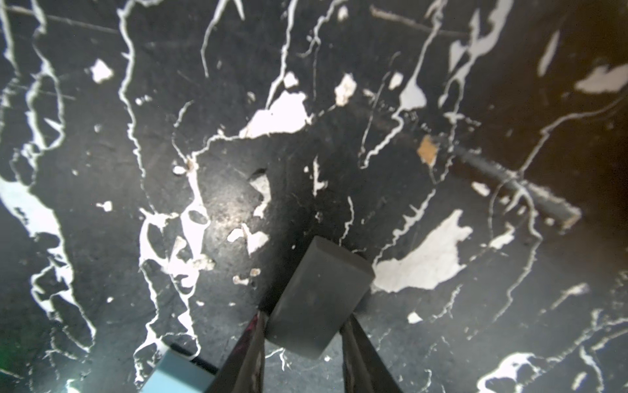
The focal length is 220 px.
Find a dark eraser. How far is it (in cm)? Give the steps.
Pixel: (332, 277)
Endpoints: (291, 351), (348, 250)
Size in the image = sqrt((348 - 291)^2 + (351 - 250)^2) = 116 px
True size ≈ 4.6 cm
Depth = focal length * true size / size in the image = 220 * 4.6 / 116 = 8.7 cm
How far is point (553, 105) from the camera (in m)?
0.068
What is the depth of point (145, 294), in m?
0.093
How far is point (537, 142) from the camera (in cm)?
7.2
